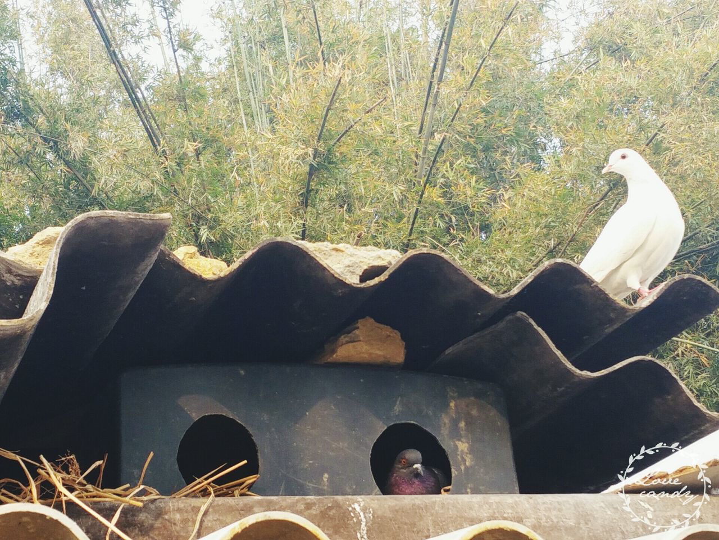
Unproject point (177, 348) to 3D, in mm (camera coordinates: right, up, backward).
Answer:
(-492, -212, -2262)

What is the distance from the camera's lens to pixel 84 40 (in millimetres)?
5969

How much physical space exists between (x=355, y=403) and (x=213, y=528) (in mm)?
715

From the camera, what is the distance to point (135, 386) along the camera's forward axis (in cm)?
219

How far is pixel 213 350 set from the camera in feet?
7.64

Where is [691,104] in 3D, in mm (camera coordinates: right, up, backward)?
(1787, 891, -4500)

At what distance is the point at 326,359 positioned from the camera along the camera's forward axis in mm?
2359

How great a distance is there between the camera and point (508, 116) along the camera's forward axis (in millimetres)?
5660

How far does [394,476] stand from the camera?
9.38 feet

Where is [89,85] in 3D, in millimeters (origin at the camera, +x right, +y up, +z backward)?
(-1540, 1049, -4766)

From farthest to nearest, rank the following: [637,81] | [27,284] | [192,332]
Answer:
[637,81] > [192,332] > [27,284]

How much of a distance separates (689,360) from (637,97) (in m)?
1.49

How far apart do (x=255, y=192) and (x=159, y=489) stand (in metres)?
2.03

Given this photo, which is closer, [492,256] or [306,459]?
[306,459]

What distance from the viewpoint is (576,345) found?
250 cm

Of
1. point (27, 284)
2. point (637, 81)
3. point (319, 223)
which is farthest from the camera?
point (637, 81)

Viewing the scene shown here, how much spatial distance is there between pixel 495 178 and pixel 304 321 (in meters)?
3.52

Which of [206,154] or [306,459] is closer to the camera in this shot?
[306,459]

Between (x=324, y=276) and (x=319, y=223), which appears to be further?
(x=319, y=223)

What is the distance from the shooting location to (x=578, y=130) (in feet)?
14.5

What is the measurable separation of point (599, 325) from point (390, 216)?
1.83m

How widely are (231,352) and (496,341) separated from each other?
75 cm

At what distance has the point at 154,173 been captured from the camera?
394cm
